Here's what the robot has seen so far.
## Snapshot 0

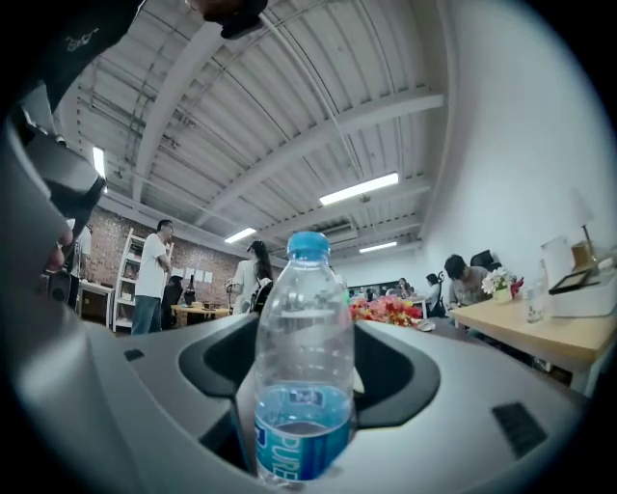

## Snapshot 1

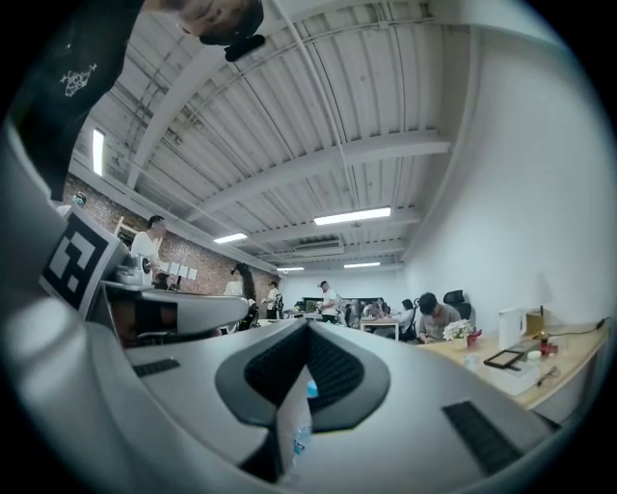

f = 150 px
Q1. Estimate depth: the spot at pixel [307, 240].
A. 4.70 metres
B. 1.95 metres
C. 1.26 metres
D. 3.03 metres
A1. A. 4.70 metres

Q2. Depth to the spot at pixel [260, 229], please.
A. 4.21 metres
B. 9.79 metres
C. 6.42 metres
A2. A. 4.21 metres

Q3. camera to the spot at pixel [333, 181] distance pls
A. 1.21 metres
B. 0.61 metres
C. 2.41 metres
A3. C. 2.41 metres

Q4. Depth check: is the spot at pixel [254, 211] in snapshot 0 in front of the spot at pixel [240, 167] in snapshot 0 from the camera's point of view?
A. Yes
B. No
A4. B. No

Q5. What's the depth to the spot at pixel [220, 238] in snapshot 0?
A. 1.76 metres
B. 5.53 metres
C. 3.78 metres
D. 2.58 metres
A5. C. 3.78 metres

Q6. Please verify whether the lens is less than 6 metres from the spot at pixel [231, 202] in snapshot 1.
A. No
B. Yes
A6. B. Yes

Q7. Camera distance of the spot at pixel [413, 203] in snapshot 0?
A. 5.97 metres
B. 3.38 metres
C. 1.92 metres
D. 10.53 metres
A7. B. 3.38 metres

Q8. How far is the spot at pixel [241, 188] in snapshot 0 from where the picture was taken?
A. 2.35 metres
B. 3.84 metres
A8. A. 2.35 metres

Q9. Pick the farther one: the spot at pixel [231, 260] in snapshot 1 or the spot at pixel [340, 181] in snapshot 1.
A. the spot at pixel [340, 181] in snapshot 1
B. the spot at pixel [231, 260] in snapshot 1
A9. B. the spot at pixel [231, 260] in snapshot 1

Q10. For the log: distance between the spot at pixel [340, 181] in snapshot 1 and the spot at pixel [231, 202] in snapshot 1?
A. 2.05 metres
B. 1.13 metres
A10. A. 2.05 metres

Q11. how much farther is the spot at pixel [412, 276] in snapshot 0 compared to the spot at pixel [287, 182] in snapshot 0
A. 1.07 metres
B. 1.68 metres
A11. B. 1.68 metres

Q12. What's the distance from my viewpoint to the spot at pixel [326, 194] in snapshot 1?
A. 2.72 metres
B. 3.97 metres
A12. A. 2.72 metres

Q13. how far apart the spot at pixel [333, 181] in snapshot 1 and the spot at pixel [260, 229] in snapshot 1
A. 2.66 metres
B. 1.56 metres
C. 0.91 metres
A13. A. 2.66 metres

